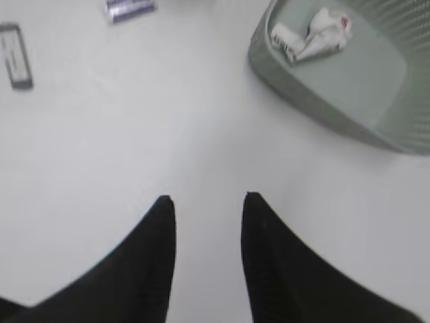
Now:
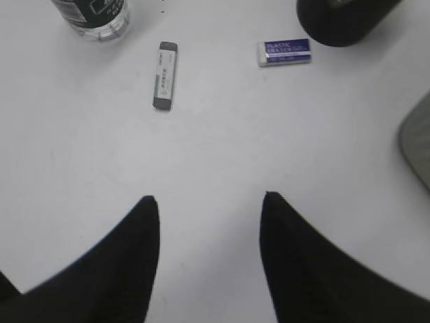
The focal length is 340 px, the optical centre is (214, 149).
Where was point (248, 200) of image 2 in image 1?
[135, 152]
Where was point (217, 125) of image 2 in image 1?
[85, 92]
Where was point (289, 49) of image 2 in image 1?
[131, 1]
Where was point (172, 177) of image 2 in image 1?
[58, 151]
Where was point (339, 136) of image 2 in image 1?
[200, 73]
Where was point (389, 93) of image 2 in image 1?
[234, 22]
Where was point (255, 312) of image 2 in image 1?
hidden
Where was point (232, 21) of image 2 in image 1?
out of view
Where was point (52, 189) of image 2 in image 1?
out of view
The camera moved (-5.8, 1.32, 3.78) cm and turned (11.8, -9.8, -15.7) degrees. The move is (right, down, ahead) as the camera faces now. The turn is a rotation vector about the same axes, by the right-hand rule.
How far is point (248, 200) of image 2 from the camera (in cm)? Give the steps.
Same point in image 1: (135, 152)
Lens distortion: small
With the camera's turn undone = (135, 152) rotated by (-11.8, 9.8, 15.7) degrees = (186, 208)
Parallax in x = 186 − 248 = -62 px
Pixels from centre = 186 − 214 = -28 px
Depth = (focal length × move right − pixels from centre × move ahead) / parallax = (340 × (-5.8) − (-28) × 3.78) / (-62) = (-1972 − (-105.84)) / (-62) = -1866.16 / (-62) = 30.1 cm
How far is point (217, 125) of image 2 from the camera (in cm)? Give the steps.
Same point in image 1: (85, 92)
Lens distortion: small
With the camera's turn undone = (85, 92) rotated by (-11.8, 9.8, 15.7) degrees = (159, 140)
Parallax in x = 159 − 217 = -58 px
Pixels from centre = 159 − 214 = -55 px
Depth = (focal length × move right − pixels from centre × move ahead) / parallax = (340 × (-5.8) − (-55) × 3.78) / (-58) = (-1972 − (-207.9)) / (-58) = -1764.1 / (-58) = 30.4 cm
